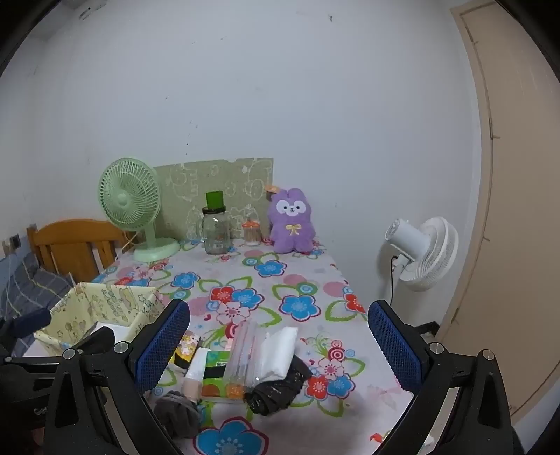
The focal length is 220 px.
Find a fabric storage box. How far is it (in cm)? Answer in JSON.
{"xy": [133, 307], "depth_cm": 28.8}
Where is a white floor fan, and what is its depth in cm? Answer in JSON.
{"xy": [428, 248], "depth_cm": 60.7}
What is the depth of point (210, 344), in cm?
30.8
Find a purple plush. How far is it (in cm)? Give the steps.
Location: (292, 232)
Endpoints: (272, 223), (310, 219)
Size in the image = √((310 - 272)² + (223 - 219)²) = 38 px
Real size ≈ 11.9 cm
Depth = focal length × real size / size in the image = 220 × 11.9 / 38 = 68.9 cm
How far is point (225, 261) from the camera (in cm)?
59.9
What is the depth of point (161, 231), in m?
0.75
